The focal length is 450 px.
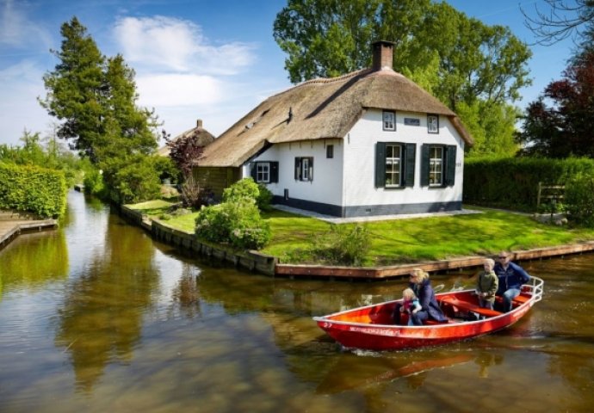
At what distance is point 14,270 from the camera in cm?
1397

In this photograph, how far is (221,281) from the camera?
1280 centimetres

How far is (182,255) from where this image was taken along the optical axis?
1642 cm

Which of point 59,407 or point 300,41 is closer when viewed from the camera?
point 59,407

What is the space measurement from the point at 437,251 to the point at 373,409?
8.41m

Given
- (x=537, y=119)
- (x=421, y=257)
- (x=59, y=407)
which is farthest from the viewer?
(x=537, y=119)

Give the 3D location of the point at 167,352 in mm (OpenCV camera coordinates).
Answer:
(-2287, 2576, 8016)

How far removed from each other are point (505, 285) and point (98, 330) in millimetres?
8335

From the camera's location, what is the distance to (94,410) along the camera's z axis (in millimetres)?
6070

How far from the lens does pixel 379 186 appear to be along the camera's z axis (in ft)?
61.9

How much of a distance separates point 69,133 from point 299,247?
41.6 meters

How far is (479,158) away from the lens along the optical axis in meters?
25.8

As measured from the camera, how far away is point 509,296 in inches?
359

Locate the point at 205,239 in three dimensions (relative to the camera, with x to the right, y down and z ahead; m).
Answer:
(-3.28, 1.19, 16.23)

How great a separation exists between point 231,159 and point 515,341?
664 inches

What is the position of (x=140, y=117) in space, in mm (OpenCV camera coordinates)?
(-15078, -8598, 43812)

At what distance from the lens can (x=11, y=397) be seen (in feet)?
21.2

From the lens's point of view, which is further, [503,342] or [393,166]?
[393,166]

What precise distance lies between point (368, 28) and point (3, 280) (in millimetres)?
31478

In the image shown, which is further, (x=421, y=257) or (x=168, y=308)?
(x=421, y=257)

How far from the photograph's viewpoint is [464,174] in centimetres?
2655

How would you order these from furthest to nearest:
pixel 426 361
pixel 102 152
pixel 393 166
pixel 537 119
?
pixel 102 152 > pixel 537 119 > pixel 393 166 > pixel 426 361

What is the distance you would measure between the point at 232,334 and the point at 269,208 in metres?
12.6
